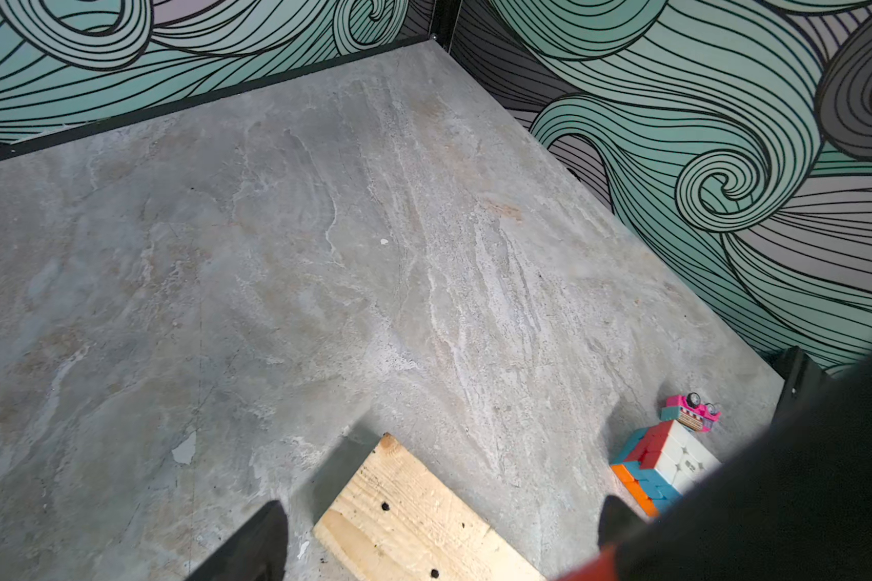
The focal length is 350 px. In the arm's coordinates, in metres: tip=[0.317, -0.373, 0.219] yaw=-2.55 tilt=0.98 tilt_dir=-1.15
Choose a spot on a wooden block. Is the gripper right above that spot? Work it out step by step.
Wooden block: pixel (403, 532)
Spot straight below the gripper: (383, 510)
Error right in the image ≈ 0.015 m
Error up in the image ≈ -0.012 m
Image right, in the arm's axes = (cos(yaw), sin(yaw)) = (cos(-2.55), sin(-2.55)) = (-0.830, -0.558)
Image up, in the arm's axes = (-sin(yaw), cos(yaw)) = (0.558, -0.830)
Move = error right · image right + error up · image up = 0.015 · (-0.830, -0.558) + (-0.012) · (0.558, -0.830) = (-0.019, 0.002) m
New position = tip + move = (0.317, -0.373) + (-0.019, 0.002) = (0.298, -0.371) m
Distance to move = √((-0.019)² + 0.002²) = 0.019 m
Lined up (within 0.02 m)? 0.019 < 0.02, so yes
